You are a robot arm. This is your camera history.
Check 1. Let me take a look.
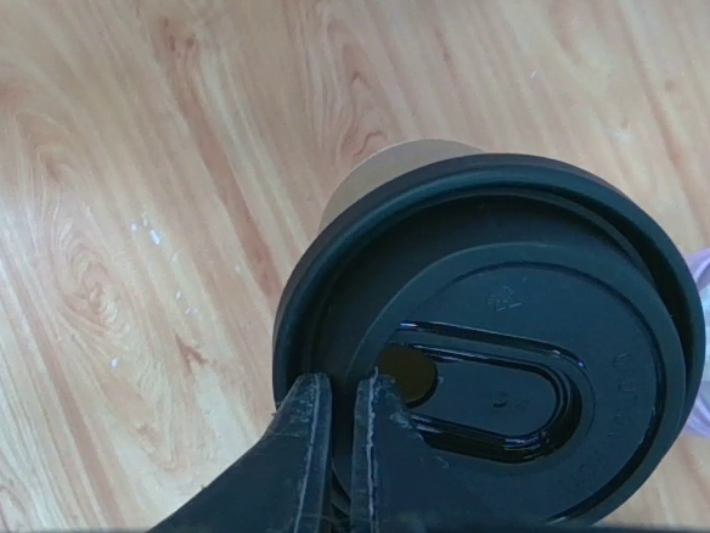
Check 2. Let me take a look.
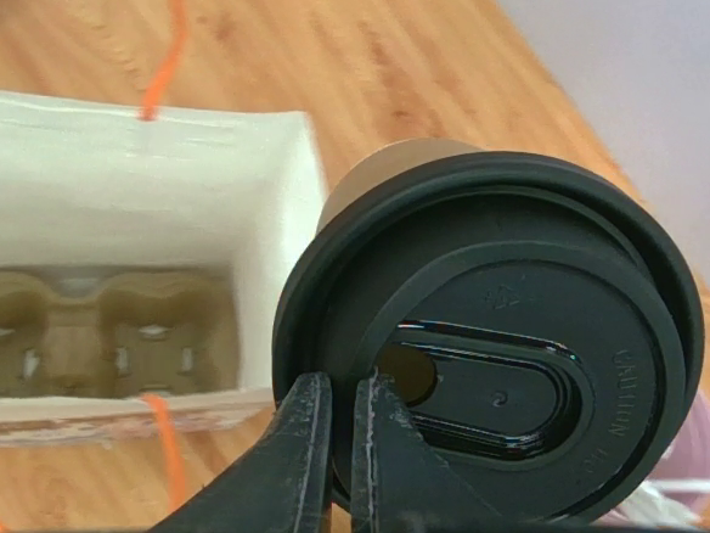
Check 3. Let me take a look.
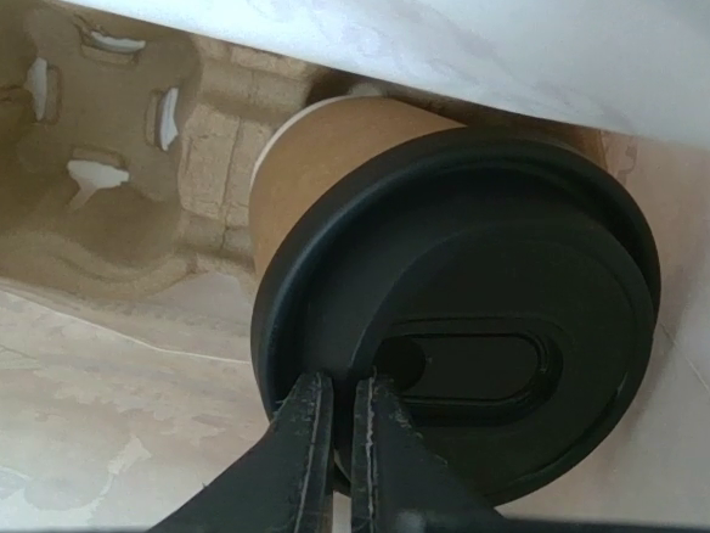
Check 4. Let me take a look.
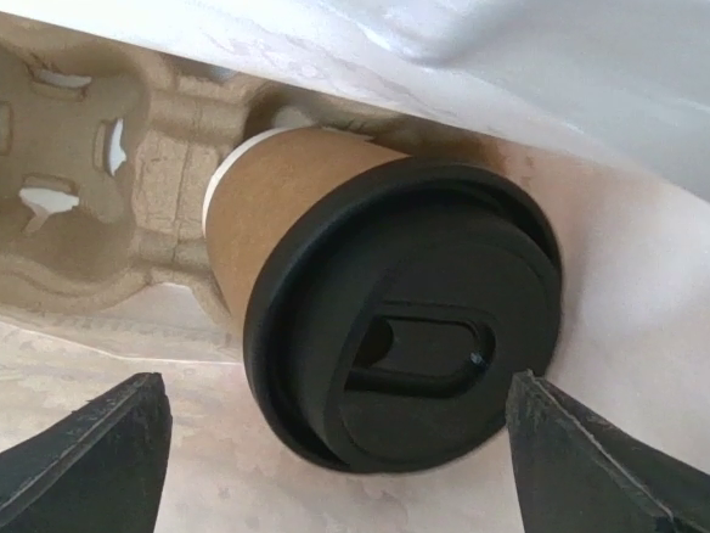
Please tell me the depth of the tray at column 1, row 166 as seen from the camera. 0.302 m
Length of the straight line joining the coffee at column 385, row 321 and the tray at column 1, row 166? 0.192 m
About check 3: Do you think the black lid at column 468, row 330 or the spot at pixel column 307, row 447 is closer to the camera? the spot at pixel column 307, row 447
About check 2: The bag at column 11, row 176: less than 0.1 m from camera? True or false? false
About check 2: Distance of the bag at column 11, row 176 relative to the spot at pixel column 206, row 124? 0.098 m
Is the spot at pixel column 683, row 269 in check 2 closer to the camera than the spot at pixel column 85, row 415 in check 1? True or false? true
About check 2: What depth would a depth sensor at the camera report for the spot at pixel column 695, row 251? 0.688 m
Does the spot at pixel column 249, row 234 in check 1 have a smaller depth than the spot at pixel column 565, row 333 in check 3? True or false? false
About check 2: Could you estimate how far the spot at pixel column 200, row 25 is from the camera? 0.640 m
